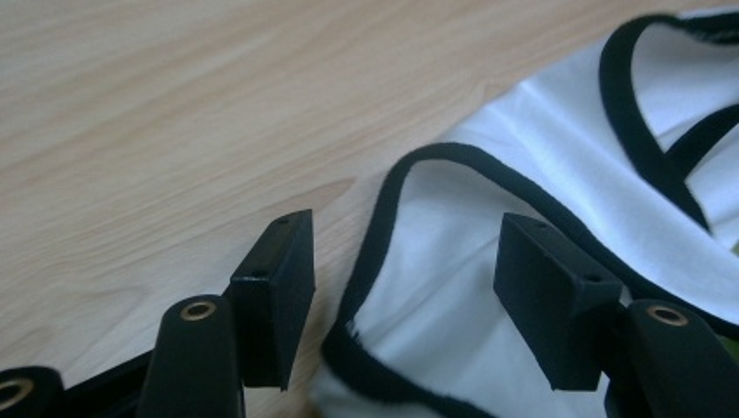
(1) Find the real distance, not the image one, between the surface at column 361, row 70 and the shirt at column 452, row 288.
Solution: 10.1 cm
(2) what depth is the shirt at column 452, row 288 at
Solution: 10.0 cm
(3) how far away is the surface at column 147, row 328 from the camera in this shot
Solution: 10.5 cm
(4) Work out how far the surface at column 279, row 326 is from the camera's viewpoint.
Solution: 7.1 cm
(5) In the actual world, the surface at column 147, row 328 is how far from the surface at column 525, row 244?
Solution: 10.2 cm
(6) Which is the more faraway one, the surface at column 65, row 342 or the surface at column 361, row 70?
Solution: the surface at column 361, row 70
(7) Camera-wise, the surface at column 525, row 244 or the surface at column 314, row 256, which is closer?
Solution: the surface at column 525, row 244
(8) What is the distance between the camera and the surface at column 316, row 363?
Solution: 9.5 cm
